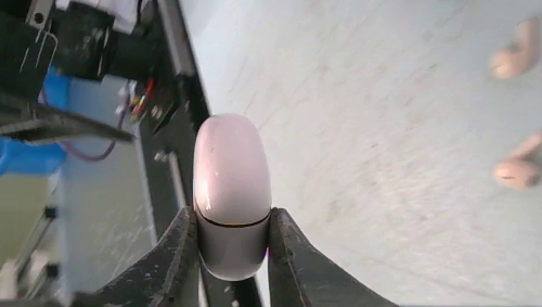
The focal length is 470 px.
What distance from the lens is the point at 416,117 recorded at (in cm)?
30.1

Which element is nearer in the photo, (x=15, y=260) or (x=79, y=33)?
(x=79, y=33)

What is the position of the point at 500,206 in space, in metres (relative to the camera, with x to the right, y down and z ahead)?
(0.121, 0.028, 0.255)

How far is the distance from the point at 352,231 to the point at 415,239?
5.0cm

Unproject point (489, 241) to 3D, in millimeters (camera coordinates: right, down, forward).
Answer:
(116, 47, 256)

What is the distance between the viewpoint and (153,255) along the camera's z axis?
101mm

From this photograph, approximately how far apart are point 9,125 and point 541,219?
0.860ft

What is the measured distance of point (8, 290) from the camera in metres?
1.03

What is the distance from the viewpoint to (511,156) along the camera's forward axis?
24.8cm

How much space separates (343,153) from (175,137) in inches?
10.31

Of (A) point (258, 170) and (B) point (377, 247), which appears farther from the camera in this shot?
(B) point (377, 247)

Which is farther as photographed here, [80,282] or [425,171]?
[80,282]

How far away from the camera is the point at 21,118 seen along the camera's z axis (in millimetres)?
198

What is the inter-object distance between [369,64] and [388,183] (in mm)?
87

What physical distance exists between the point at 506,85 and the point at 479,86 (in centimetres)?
1.5

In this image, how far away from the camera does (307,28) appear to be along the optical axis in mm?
394

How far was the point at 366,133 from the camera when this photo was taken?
331mm

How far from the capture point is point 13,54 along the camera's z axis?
0.749 ft

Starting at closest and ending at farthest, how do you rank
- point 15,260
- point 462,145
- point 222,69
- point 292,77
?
point 462,145, point 292,77, point 222,69, point 15,260

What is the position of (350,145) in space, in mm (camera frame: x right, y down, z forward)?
(56, -5, 340)

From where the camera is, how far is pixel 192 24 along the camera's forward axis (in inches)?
21.99

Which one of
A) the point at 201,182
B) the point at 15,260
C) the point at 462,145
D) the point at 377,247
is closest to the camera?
the point at 201,182

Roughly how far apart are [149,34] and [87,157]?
28.9 centimetres
